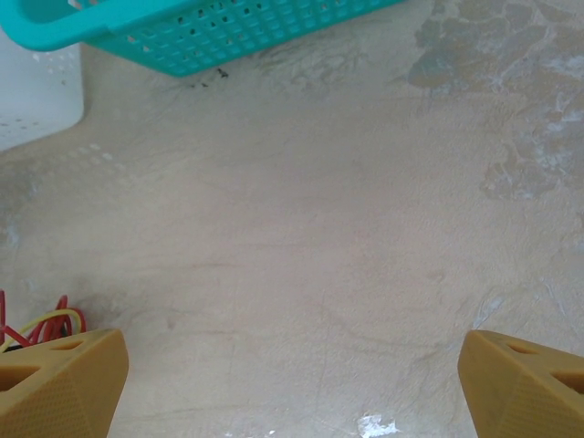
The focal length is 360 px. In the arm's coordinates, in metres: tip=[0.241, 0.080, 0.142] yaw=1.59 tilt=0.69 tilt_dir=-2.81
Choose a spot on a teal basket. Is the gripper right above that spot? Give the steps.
Teal basket: at (175, 36)
Where the gripper would land: (346, 310)
Gap right in the image ≈ -0.086 m
Gap up in the image ≈ 0.153 m
Image right, in the arm's axes = (cos(yaw), sin(yaw)) = (cos(1.59), sin(1.59)) = (-0.019, 1.000)
Image up, in the arm's axes = (-sin(yaw), cos(yaw)) = (-1.000, -0.019)
Move = gap right * image right + gap up * image up = -0.086 * (-0.019, 1.000) + 0.153 * (-1.000, -0.019) = (-0.151, -0.089) m
Goal = tip + move = (0.241, 0.080) + (-0.151, -0.089) = (0.090, -0.009) m
Length of the move = sqrt((-0.151)^2 + (-0.089)^2) = 0.175 m
Lined up (within 0.02 m)? 0.175 >= 0.02, so no
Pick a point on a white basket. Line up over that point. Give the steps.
White basket: at (41, 87)
Where the gripper would land: (346, 310)
Gap right in the image ≈ -0.188 m
Gap up in the image ≈ 0.141 m
Image right, in the arm's axes = (cos(yaw), sin(yaw)) = (cos(1.59), sin(1.59)) = (-0.019, 1.000)
Image up, in the arm's axes = (-sin(yaw), cos(yaw)) = (-1.000, -0.019)
Move = gap right * image right + gap up * image up = -0.188 * (-0.019, 1.000) + 0.141 * (-1.000, -0.019) = (-0.137, -0.191) m
Goal = tip + move = (0.241, 0.080) + (-0.137, -0.191) = (0.104, -0.111) m
Length of the move = sqrt((-0.137)^2 + (-0.191)^2) = 0.235 m
Lined up before moving (within 0.02 m)? 0.235 >= 0.02, so no
